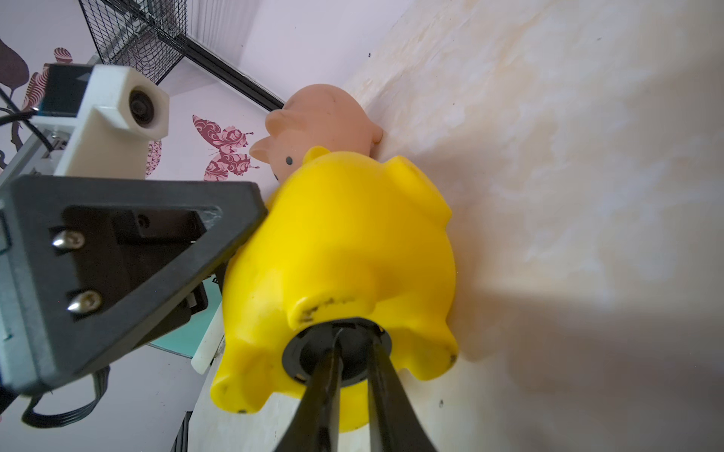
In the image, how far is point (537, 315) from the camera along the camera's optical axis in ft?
0.328

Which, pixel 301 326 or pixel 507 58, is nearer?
pixel 301 326

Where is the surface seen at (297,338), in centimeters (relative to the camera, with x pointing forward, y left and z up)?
(8.6, 1.9, -3.8)

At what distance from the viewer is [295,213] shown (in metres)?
0.089

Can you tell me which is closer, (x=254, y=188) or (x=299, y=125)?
(x=254, y=188)

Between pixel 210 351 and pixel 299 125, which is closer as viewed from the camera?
pixel 299 125

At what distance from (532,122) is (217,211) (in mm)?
160

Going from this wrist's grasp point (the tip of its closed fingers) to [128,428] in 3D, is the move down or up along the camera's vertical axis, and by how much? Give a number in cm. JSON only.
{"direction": "down", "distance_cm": 35.1}

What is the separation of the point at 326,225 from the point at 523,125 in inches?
4.98

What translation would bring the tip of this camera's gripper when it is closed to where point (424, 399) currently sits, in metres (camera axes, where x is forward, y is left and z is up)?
(0.030, -0.035, -0.034)

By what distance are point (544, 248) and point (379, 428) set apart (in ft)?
0.307

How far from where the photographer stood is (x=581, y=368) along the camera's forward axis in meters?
0.084

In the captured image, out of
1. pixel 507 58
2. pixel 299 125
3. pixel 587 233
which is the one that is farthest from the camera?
pixel 299 125

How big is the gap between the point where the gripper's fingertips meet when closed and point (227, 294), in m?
0.053

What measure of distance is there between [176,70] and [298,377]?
791mm

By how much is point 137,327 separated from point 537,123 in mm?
195

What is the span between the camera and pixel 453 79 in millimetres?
216

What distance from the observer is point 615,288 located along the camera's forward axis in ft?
0.277

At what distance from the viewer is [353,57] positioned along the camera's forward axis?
1.813 ft

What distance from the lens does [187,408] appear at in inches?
22.19

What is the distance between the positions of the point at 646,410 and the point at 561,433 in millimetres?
24

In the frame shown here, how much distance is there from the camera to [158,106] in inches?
6.14

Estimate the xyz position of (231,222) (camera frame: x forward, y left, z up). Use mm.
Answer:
(98, 47, -2)

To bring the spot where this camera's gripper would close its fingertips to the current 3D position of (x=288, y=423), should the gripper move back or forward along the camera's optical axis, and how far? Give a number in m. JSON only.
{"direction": "back", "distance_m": 0.034}

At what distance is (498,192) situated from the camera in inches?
5.31

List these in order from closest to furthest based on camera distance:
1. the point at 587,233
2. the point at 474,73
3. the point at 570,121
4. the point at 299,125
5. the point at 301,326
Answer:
the point at 301,326 → the point at 587,233 → the point at 570,121 → the point at 474,73 → the point at 299,125

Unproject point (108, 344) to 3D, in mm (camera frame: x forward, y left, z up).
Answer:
(85, 82, -40)
